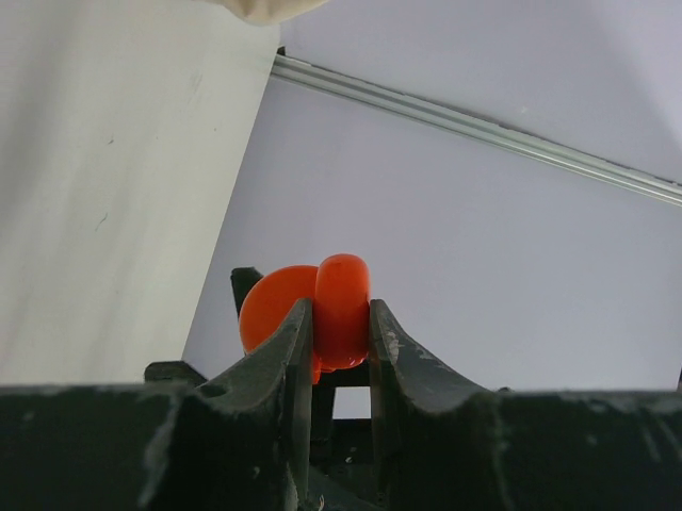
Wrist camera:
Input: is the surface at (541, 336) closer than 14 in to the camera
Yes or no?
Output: no
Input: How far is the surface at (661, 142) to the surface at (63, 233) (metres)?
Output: Just about 0.830 m.
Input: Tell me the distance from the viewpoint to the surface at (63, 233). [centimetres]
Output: Roughly 25.5 cm from the viewpoint.
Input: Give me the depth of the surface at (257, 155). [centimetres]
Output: Its depth is about 74.7 cm.
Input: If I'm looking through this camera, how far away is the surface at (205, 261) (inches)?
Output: Approximately 24.8 in.
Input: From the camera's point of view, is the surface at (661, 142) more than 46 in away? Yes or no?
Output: no
